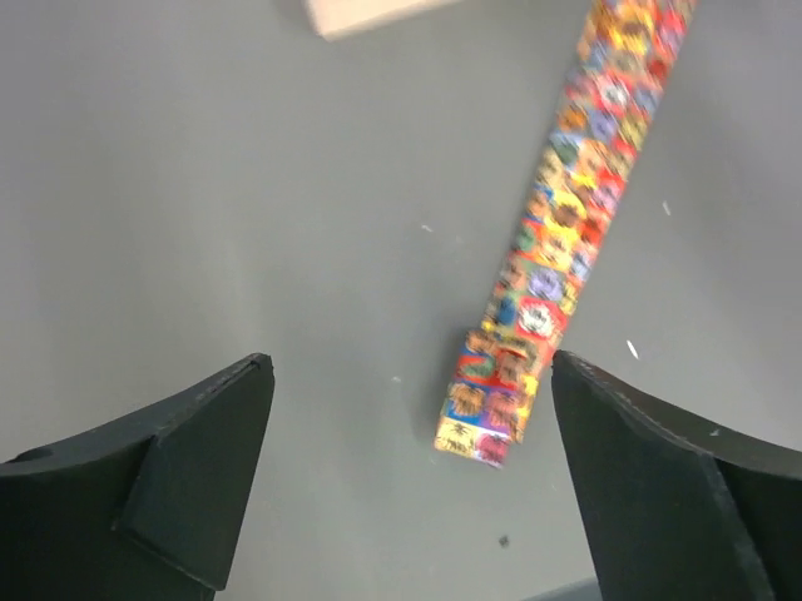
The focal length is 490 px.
TCP to the fabric at (x=630, y=43) along tool axis (m):
0.24
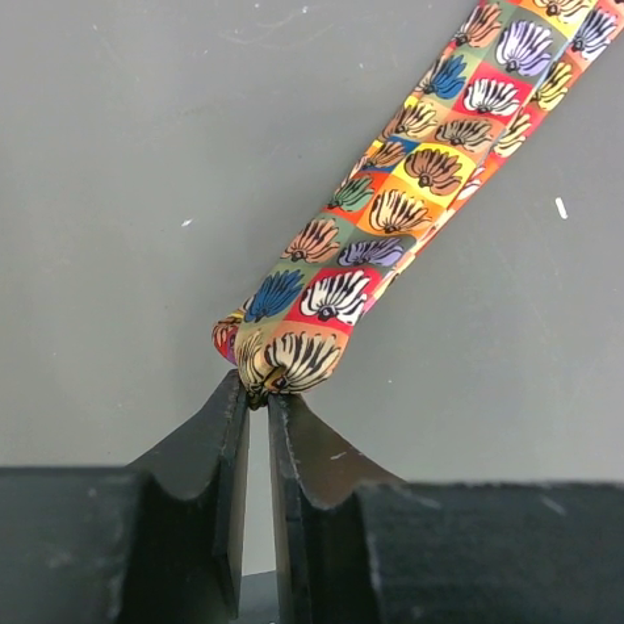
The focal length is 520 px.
TCP to the fabric at (x=518, y=53) along tool axis (m):
0.09
